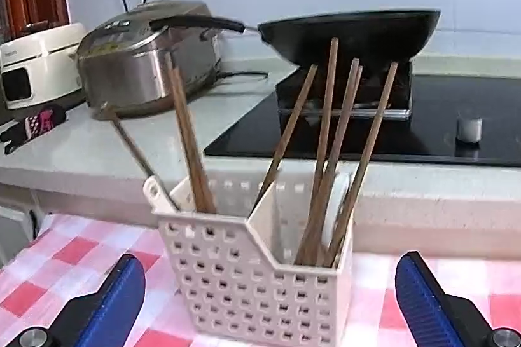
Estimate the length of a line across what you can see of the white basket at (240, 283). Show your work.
Real size: about 15.7 cm
Edge pixels: (247, 171), (250, 342)
Size in the image = sqrt((250 - 247)^2 + (342 - 171)^2) = 171 px
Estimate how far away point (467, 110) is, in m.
0.565
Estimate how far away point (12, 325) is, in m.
0.365
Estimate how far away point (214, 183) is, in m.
0.363
